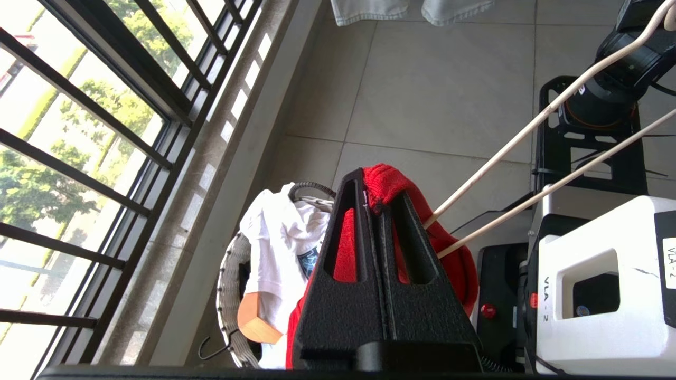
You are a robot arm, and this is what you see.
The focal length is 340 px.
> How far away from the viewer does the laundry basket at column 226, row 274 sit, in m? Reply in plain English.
Around 0.744 metres.
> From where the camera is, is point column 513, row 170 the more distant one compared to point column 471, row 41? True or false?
False.
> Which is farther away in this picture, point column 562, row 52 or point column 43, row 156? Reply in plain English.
Point column 562, row 52, it's more distant.
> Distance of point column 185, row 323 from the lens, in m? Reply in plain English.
Depth: 0.898 metres.
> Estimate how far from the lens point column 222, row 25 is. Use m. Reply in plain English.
Close to 1.070 metres.
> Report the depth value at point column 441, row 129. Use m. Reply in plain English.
Maybe 1.173 metres.
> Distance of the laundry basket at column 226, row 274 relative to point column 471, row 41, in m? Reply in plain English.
About 1.207 metres apart.
